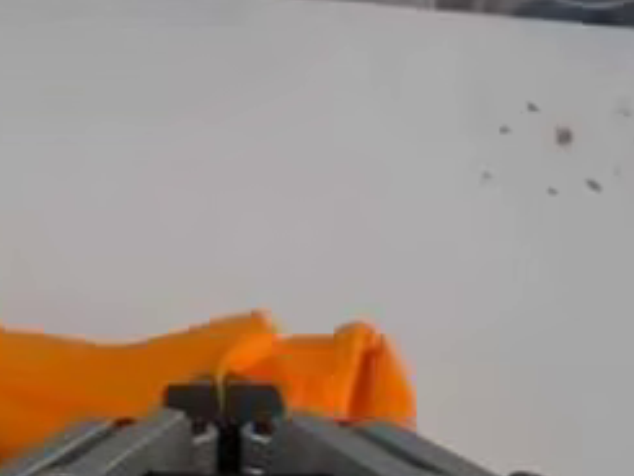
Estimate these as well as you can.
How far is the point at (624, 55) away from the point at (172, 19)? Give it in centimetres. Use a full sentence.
The segment joining the point at (624, 55) and the point at (172, 19) has a length of 28.3 cm.

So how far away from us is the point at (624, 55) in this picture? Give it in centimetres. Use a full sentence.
The camera is separated from the point at (624, 55) by 54.4 cm.

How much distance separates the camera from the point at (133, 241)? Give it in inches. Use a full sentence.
The point at (133, 241) sits 14.5 in from the camera.

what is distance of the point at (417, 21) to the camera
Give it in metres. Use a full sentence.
The camera is separated from the point at (417, 21) by 0.570 m.

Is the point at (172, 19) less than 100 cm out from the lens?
Yes

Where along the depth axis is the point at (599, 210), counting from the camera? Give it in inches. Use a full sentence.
Measured from the camera, the point at (599, 210) is 16.3 in away.

